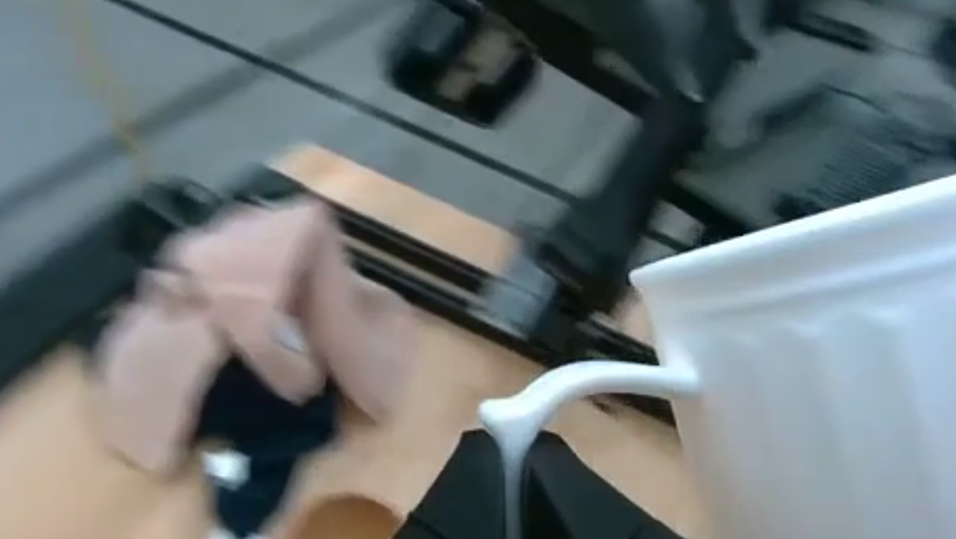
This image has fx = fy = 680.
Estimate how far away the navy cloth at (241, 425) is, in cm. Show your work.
Real size ≈ 8.7 cm
Endpoints: (205, 397), (295, 468)
Size in the image = √((295 - 205)² + (468 - 397)²) = 115 px
Depth = focal length × real size / size in the image = 680 × 8.7 / 115 = 51.4 cm
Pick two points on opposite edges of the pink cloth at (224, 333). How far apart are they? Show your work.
Real size ≈ 26.5 cm
Endpoints: (99, 364), (393, 293)
Size in the image = √((393 - 99)² + (364 - 293)²) = 302 px
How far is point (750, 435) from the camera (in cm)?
12.7
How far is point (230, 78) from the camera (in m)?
2.472
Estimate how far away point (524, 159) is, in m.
2.471
